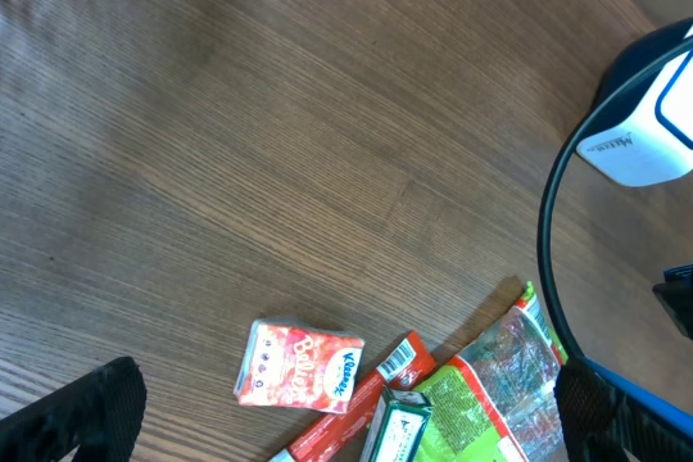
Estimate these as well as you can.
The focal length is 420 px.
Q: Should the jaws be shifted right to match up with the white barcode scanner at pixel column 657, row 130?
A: Yes
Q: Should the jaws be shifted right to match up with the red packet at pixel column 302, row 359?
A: No
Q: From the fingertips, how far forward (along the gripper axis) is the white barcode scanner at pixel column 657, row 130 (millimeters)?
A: 264 millimeters
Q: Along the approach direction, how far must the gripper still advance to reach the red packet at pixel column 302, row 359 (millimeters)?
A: 128 millimeters
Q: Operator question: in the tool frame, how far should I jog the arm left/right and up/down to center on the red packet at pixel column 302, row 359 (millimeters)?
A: 31 millimeters to the left, then 114 millimeters down
